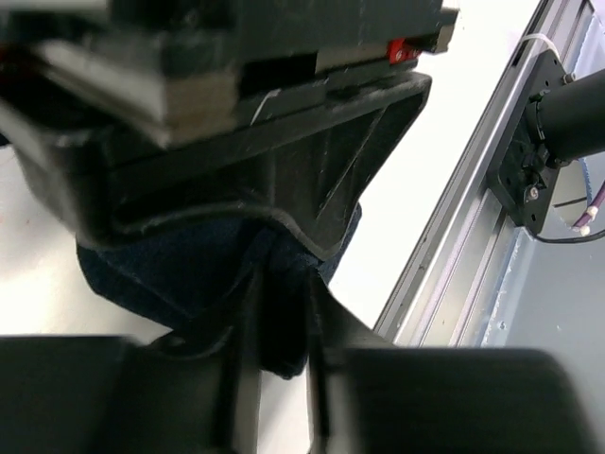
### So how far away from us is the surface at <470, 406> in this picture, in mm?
31

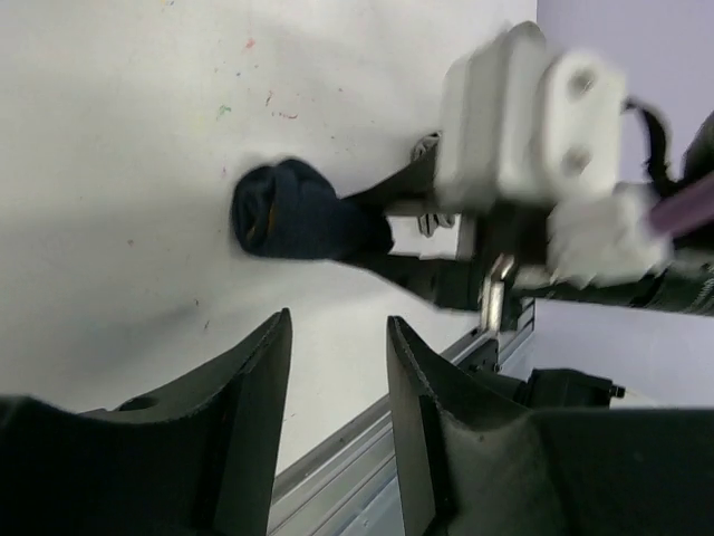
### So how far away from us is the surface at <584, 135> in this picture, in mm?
106

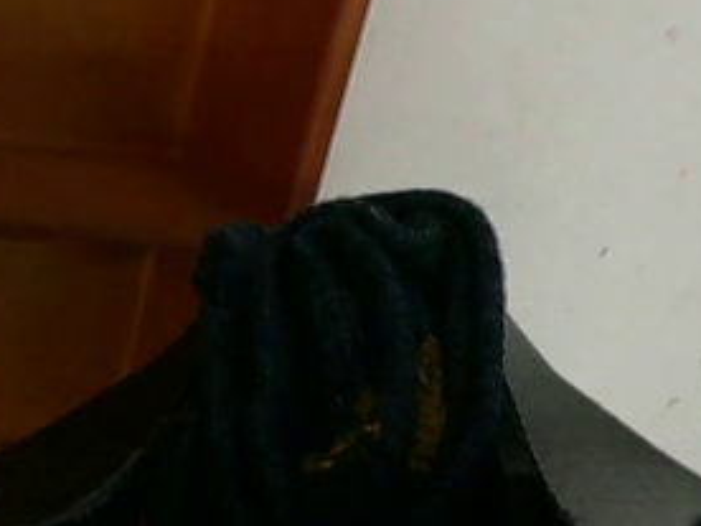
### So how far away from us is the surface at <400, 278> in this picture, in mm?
111

